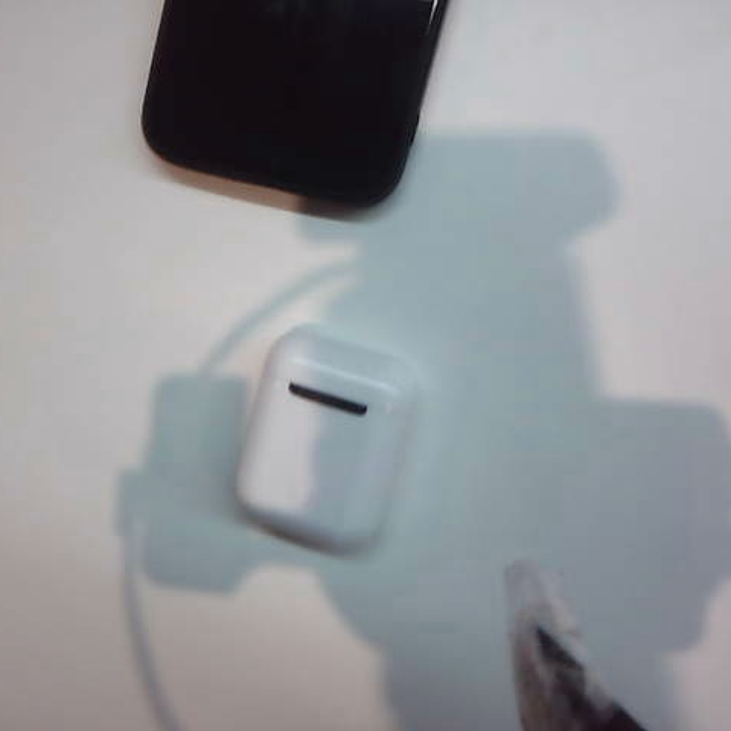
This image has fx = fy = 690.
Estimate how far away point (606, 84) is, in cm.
18.2
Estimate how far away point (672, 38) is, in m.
0.178
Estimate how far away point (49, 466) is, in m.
0.224
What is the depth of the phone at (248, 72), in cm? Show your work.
Real size ~ 8.0 cm
Endpoints: (155, 54), (419, 107)
Apparent size = sqrt((419 - 155)**2 + (107 - 54)**2) = 269 px
Distance from the camera = focal length * real size / apparent size = 690 * 8.0 / 269 = 20.5 cm
